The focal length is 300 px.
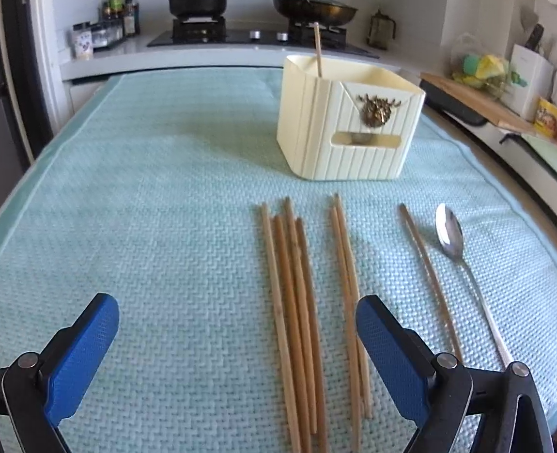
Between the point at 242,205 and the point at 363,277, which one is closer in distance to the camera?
the point at 363,277

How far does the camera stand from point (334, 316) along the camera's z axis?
0.738 ft

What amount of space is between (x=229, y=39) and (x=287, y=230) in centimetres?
78.3

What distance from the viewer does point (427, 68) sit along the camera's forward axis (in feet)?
3.109

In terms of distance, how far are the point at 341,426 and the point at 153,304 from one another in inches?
6.38

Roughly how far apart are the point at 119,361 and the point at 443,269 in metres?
0.302

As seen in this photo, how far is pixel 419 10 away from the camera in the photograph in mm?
881

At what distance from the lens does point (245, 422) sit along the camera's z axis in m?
0.155

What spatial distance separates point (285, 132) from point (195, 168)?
0.125 m

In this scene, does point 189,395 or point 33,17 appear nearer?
point 189,395

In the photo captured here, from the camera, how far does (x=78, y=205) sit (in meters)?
0.275

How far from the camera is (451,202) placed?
1.212ft

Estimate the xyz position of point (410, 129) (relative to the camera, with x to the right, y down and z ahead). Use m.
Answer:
(0.167, -0.117, 0.332)

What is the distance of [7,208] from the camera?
0.826ft

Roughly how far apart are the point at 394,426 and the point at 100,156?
0.441m

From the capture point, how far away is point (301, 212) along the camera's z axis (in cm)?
31.4

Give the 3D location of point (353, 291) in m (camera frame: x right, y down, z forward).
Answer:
(0.062, 0.053, 0.237)

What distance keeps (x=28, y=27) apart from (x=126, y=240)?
721mm

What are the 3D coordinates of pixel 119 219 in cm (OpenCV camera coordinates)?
(-15.8, -0.6, 27.0)

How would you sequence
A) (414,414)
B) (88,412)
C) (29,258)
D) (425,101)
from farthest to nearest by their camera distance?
1. (425,101)
2. (29,258)
3. (88,412)
4. (414,414)

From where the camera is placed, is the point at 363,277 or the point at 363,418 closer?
the point at 363,418

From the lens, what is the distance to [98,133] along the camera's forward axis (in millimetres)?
399

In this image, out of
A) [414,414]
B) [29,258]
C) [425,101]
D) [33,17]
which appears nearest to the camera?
[414,414]
